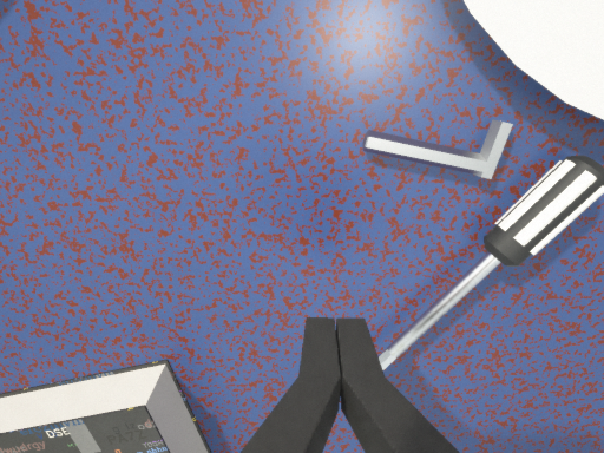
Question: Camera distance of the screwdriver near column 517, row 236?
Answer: 14.5 cm

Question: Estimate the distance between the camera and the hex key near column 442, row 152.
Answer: 14.3 cm

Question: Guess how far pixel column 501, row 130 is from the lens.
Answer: 14.0 cm

